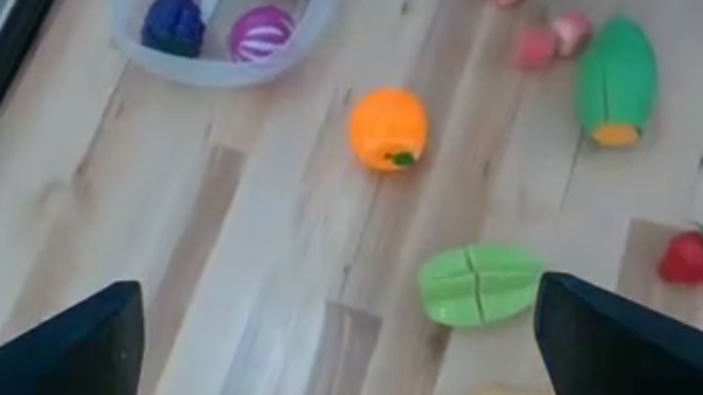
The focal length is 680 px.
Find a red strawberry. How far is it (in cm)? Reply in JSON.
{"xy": [691, 267], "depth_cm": 39.8}
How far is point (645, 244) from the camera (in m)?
0.429
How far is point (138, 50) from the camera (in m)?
0.502
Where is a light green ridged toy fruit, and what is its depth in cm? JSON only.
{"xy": [479, 279], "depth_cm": 40.7}
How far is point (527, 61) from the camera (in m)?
0.478
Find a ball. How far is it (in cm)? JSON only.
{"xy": [265, 25], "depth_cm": 48.0}
